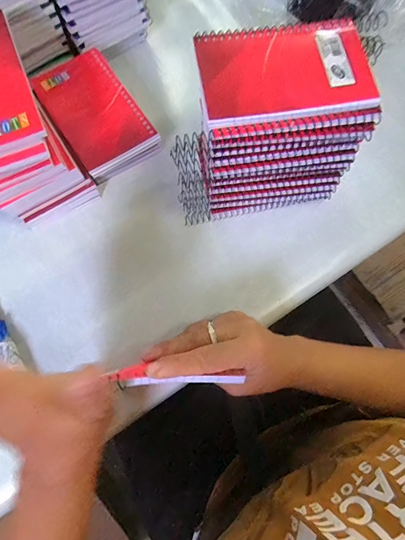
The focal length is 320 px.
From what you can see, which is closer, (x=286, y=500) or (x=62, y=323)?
(x=286, y=500)

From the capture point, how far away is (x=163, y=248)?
1.127 ft

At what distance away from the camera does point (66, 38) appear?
1.161 feet

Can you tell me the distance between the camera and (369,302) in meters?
0.984

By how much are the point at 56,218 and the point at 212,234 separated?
0.169 meters

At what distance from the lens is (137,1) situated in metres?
0.353

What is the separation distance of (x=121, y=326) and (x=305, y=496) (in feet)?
0.690

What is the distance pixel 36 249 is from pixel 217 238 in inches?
7.58

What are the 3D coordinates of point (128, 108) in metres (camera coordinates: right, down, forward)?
(-0.076, -0.167, 0.333)

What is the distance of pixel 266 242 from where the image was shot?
0.347m

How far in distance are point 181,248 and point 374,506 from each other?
25.9cm

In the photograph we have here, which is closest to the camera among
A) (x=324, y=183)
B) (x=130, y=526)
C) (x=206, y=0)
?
(x=324, y=183)

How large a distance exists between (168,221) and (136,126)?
101 mm

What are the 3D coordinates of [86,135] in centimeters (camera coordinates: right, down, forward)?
(-12.0, -14.0, 33.4)

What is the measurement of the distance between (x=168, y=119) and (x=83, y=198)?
141 mm

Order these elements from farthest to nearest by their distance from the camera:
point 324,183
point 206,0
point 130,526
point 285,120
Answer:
point 130,526
point 206,0
point 324,183
point 285,120

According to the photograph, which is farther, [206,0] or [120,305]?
[206,0]

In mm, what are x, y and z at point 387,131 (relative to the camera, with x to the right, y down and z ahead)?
(329, -245, 572)

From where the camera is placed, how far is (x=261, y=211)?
0.355 metres

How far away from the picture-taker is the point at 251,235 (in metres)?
0.348

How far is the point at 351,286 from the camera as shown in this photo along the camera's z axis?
0.997 m

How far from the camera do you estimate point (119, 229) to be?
344 mm
